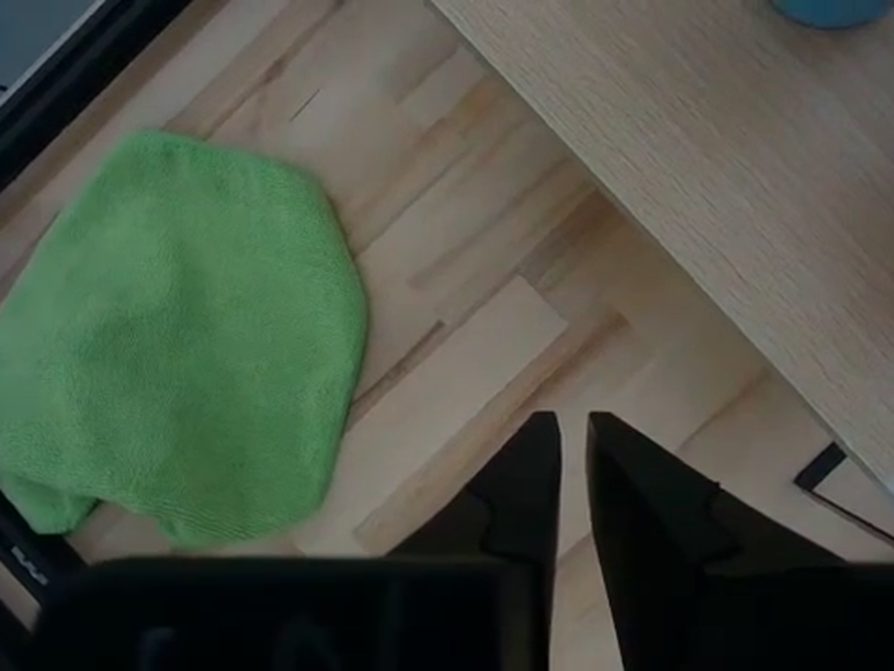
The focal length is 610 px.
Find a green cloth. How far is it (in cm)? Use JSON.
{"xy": [149, 390], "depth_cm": 31.3}
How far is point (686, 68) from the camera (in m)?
0.198
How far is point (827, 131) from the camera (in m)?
0.195
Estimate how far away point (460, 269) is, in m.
0.345
